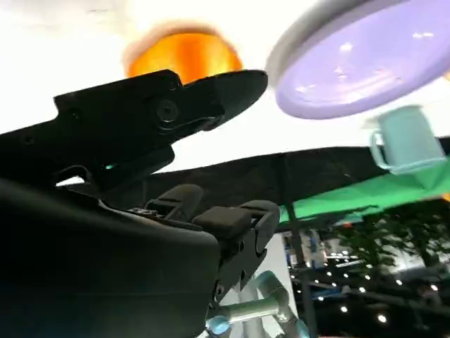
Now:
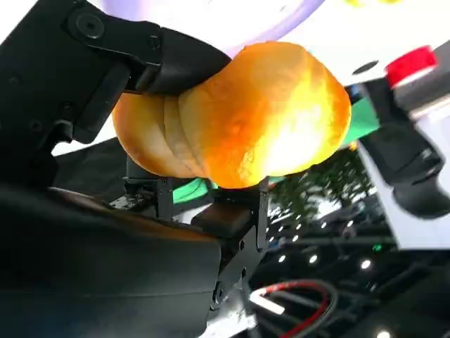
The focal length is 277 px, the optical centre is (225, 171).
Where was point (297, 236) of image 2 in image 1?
[363, 288]
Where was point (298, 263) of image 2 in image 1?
[362, 319]
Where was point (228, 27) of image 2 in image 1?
[349, 90]
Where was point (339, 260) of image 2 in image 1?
[415, 328]
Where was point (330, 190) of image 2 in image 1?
[411, 243]
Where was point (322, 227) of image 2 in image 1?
[397, 283]
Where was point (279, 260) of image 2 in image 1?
[341, 310]
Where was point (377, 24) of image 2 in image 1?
out of view
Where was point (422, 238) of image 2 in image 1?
out of view
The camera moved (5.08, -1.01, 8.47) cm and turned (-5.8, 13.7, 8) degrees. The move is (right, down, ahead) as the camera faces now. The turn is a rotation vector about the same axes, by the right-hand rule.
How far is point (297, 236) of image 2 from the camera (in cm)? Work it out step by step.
Match in image 1: (363, 288)
Lens distortion: small
Without the rotation = (363, 288) rotated by (5.8, -13.7, -8) degrees = (296, 234)
Parallax in y = 234 − 236 = -2 px, too small to triangulate
Estimated depth ≈ 496.2 cm
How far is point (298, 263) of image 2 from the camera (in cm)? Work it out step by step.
Match in image 1: (362, 319)
Lens distortion: small
Without the rotation = (362, 319) rotated by (5.8, -13.7, -8) degrees = (298, 261)
Parallax in y = 261 − 263 = -2 px, too small to triangulate
Estimated depth ≈ 487.0 cm
